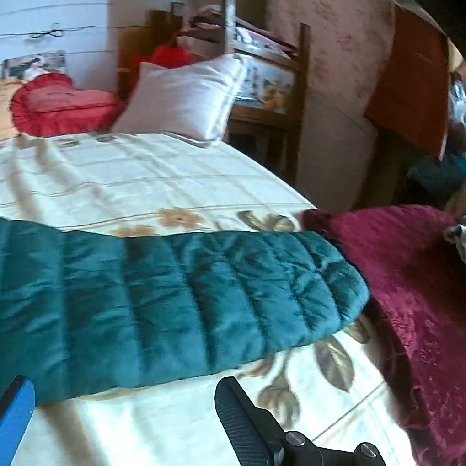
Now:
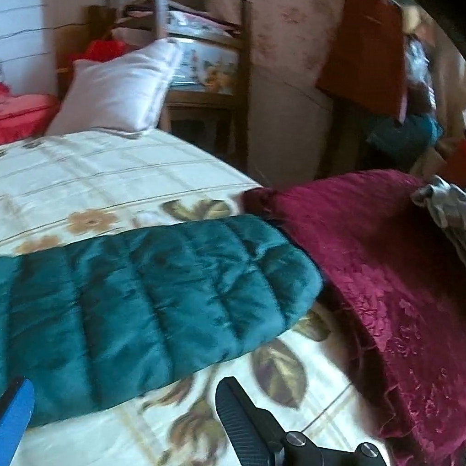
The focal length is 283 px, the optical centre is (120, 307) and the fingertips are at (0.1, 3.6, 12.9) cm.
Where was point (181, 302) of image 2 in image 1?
[269, 295]
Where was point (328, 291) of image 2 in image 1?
[371, 305]
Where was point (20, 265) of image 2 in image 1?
[125, 246]
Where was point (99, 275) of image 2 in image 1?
[203, 265]
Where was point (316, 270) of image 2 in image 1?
[365, 285]
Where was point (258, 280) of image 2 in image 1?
[323, 286]
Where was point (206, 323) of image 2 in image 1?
[288, 314]
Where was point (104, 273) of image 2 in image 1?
[206, 263]
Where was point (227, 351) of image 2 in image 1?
[302, 338]
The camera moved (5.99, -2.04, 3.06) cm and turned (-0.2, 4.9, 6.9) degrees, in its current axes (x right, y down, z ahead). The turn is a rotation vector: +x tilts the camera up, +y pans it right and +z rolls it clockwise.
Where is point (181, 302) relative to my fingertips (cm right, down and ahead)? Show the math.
Same point in image 1: (269, 295)
Lens distortion: too large to triangulate
Depth by eye ≈ 18.5 cm
Right of the camera = (x − centre x) × depth / focal length = (181 − 120) × 18.5 / 283 = 4.0 cm
Down from the camera = (y − centre y) × depth / focal length = (302 − 307) × 18.5 / 283 = -0.3 cm
From the fingertips = (right, down, depth) − fingertips = (4.0, -0.3, 18.5) − (0.1, 3.6, 12.9) = (3.9, -3.9, 5.6) cm
Is that point where the fingertips would close? no
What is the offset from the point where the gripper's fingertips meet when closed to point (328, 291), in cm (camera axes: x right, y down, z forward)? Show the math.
Same point in image 1: (371, 305)
Lens distortion: too large to triangulate
Depth by eye ≈ 21.1 cm
Right of the camera ≈ 19.3 cm
Down from the camera ≈ -1.5 cm
From the fingertips = (right, down, depth) − fingertips = (19.3, -1.5, 21.1) − (0.1, 3.6, 12.9) = (19.2, -5.1, 8.2) cm
Is that point where the fingertips would close? no
